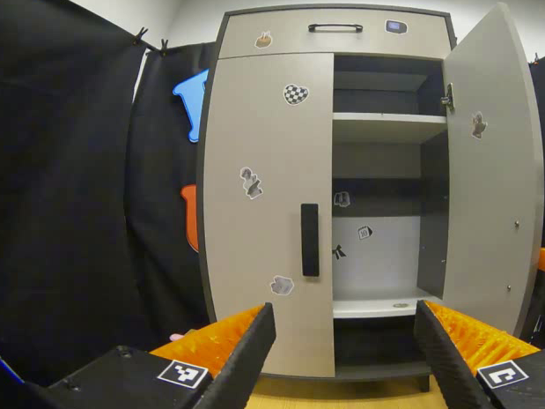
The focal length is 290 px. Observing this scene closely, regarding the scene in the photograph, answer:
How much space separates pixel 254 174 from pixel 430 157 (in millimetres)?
443

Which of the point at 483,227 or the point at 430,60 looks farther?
the point at 430,60

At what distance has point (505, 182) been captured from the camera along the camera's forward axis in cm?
25.7

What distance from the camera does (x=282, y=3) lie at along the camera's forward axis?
1265mm

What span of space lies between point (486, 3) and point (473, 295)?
6.359 ft

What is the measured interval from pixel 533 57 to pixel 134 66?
1817mm

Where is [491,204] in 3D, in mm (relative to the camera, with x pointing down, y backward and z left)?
(6, -296, -291)

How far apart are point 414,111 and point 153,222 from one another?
1026 mm

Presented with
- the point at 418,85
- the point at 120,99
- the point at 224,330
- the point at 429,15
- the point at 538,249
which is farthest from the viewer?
the point at 120,99

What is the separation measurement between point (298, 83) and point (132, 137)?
0.851 metres

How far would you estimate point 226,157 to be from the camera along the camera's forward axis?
0.529m

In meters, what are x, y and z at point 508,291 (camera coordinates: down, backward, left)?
(0.133, -0.241, -0.277)

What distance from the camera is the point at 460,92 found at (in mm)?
366

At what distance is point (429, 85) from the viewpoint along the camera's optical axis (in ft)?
1.814

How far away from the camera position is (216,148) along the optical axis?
1.746 feet

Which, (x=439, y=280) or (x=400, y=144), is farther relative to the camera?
(x=400, y=144)

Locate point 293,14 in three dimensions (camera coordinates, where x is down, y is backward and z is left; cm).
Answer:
(-47.1, -49.4, -1.3)

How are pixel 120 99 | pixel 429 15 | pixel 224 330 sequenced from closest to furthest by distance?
pixel 224 330 → pixel 429 15 → pixel 120 99

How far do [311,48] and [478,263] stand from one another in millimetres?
548

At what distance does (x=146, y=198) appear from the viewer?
1.053 meters

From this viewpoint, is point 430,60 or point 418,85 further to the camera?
point 418,85

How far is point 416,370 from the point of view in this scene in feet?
1.707

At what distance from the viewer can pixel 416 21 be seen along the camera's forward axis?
1.429ft
